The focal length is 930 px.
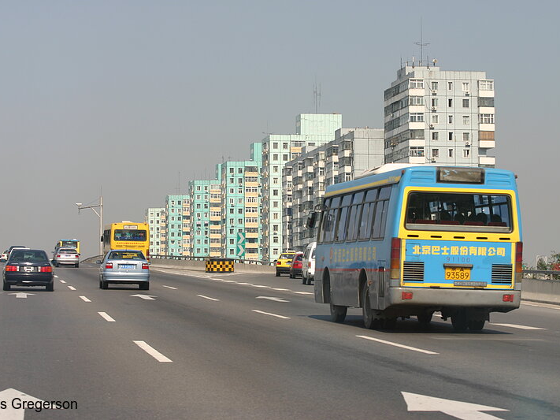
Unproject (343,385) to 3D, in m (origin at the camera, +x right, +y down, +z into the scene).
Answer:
(0.67, 1.87, 9.87)

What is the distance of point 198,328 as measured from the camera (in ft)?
58.6

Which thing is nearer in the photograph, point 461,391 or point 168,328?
point 461,391

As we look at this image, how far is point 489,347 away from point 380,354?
2.32 meters

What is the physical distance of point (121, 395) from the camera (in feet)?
29.8

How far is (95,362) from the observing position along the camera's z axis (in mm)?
11843

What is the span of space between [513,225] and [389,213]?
2298 millimetres

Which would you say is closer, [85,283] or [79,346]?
[79,346]

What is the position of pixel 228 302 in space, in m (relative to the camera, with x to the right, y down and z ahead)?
(-1.57, 2.79, 28.04)

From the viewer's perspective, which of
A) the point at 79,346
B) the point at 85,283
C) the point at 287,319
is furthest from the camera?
the point at 85,283

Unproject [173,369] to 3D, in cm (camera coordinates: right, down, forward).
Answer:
(-129, 194, 1126)

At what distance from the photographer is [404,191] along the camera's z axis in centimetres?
1694

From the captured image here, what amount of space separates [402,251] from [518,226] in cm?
226

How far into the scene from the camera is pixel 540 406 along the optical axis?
8.53m

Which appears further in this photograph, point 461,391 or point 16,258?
point 16,258

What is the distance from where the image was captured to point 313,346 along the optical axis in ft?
46.9

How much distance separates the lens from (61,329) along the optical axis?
17008 mm

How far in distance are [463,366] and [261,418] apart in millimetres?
4612

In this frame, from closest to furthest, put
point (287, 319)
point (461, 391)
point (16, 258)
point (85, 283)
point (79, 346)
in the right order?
point (461, 391) → point (79, 346) → point (287, 319) → point (16, 258) → point (85, 283)

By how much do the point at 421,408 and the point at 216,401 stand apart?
1.92 m

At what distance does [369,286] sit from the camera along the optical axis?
1789 cm

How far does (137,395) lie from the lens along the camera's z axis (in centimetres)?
904

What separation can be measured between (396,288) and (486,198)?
8.05 ft
